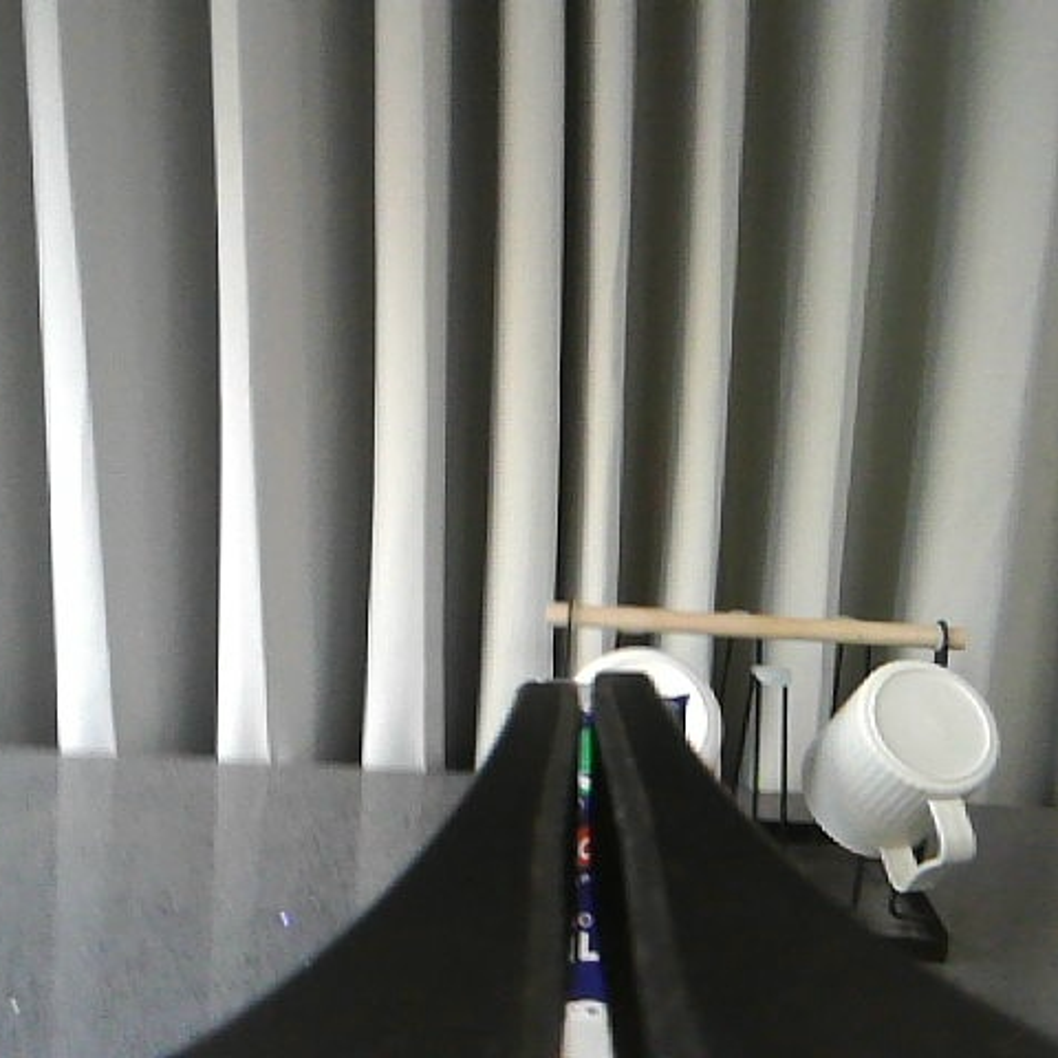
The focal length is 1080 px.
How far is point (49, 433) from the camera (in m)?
0.761
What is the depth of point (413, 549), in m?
0.769
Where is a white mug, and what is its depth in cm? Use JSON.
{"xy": [893, 765], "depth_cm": 55.6}
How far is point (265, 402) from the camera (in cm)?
75.0
